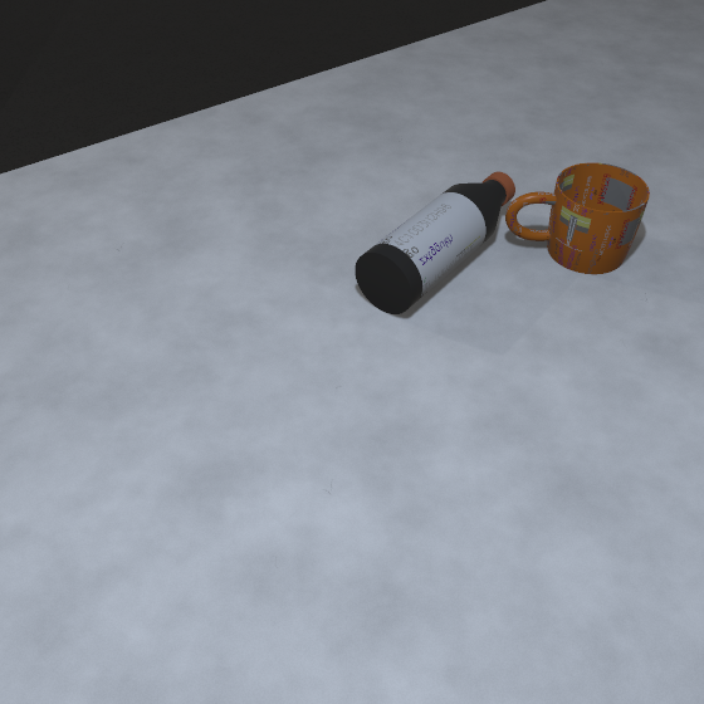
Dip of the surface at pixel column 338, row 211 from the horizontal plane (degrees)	0
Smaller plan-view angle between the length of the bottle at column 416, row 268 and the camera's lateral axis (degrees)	51
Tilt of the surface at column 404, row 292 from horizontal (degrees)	89
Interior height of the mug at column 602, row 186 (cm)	6
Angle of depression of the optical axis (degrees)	44
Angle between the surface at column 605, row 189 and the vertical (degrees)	2
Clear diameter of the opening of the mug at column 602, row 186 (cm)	7
